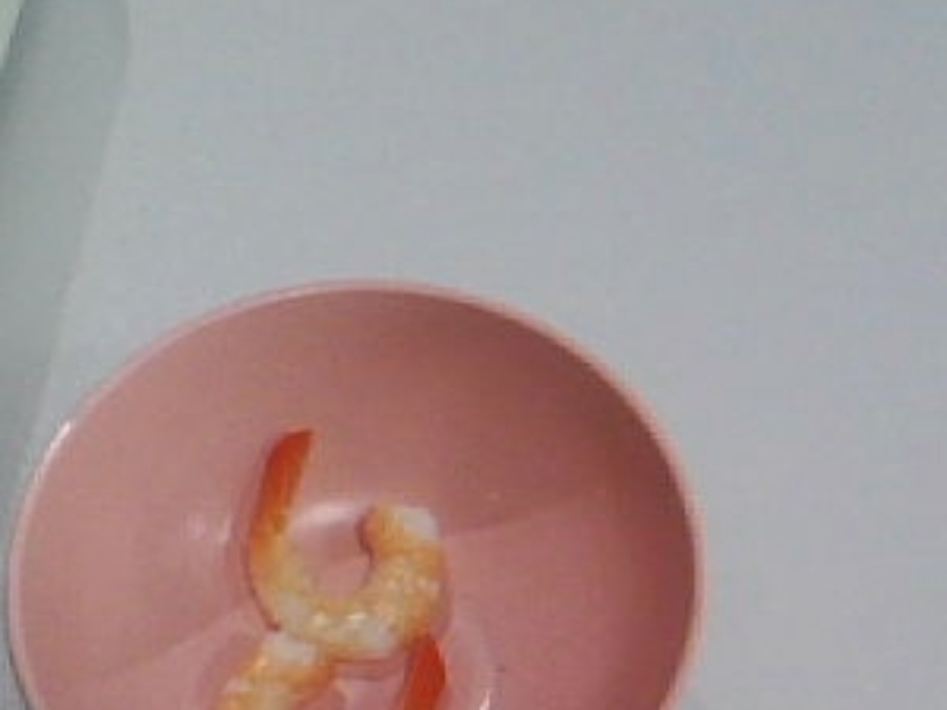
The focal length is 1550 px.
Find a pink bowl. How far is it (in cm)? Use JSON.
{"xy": [443, 402], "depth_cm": 34.7}
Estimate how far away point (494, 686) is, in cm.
33.9
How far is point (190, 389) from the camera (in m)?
0.34
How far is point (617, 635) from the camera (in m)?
0.32
